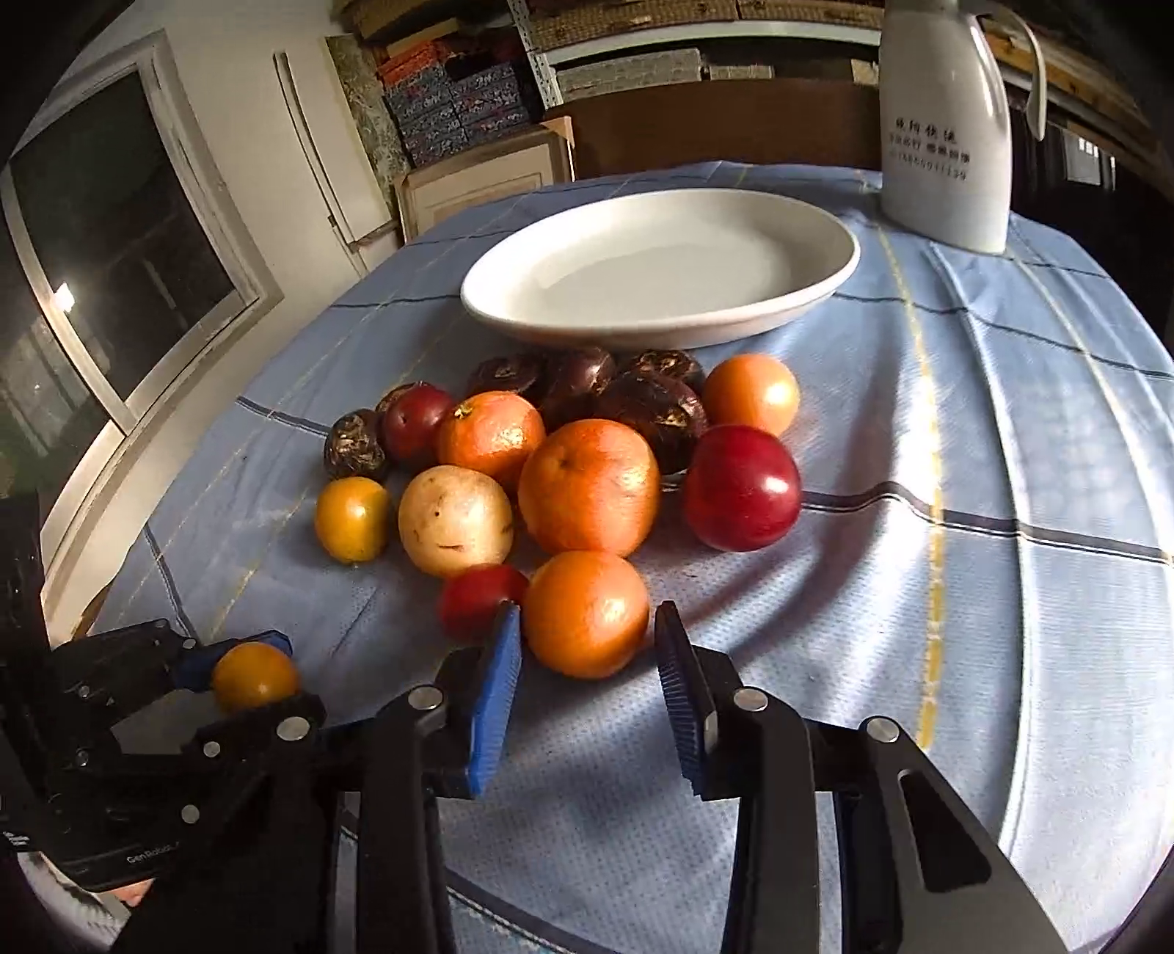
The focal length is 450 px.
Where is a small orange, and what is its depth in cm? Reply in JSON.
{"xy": [585, 613], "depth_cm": 11.4}
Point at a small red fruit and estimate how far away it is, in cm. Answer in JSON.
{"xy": [481, 599], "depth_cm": 13.1}
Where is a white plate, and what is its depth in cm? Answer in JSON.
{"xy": [821, 287], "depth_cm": 17.3}
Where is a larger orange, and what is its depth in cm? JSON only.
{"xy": [591, 483], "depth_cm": 13.4}
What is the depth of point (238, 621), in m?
0.182
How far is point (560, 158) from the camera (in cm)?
97.4
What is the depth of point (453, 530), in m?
0.143
